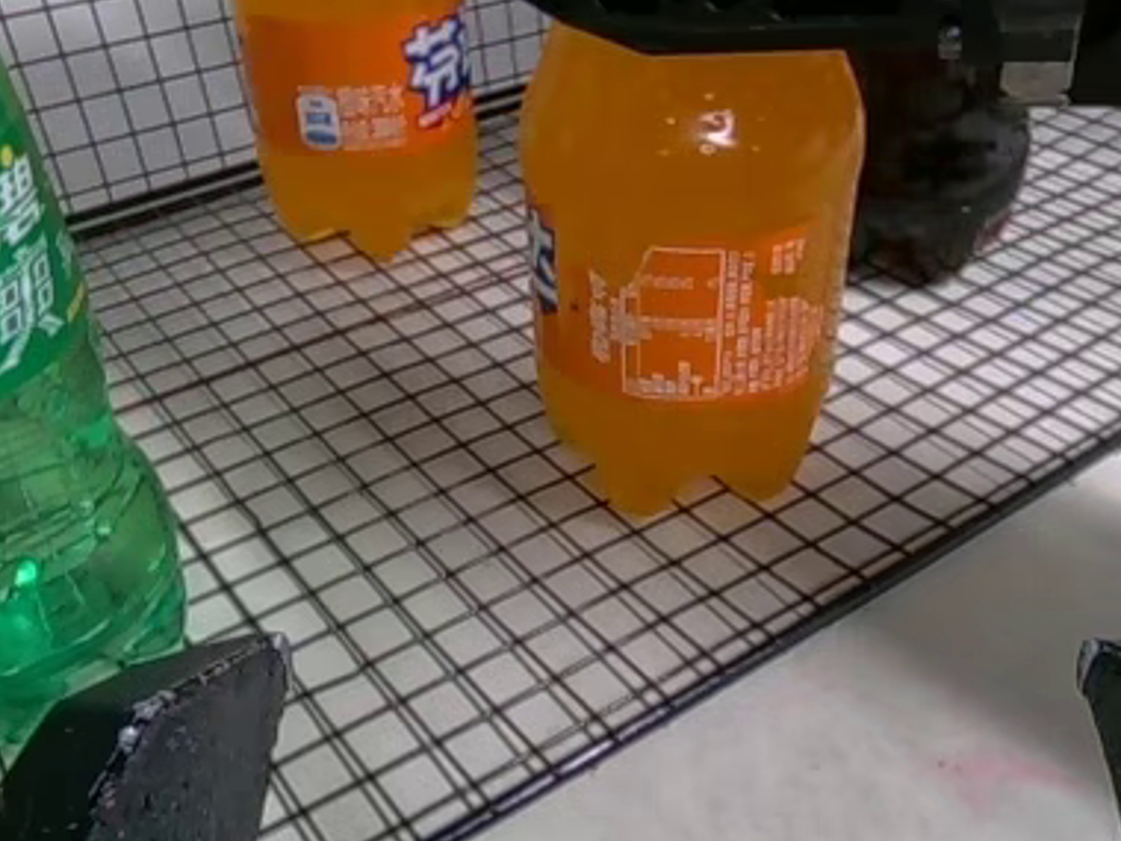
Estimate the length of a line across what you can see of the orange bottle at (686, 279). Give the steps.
Physical size ≈ 5.7 cm
Edges: (536, 265), (841, 294)
Size in the image = sqrt((841 - 536)^2 + (294 - 265)^2) = 306 px
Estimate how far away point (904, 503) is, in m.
0.249
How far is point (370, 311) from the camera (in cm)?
31.5
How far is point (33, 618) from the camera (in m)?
0.189
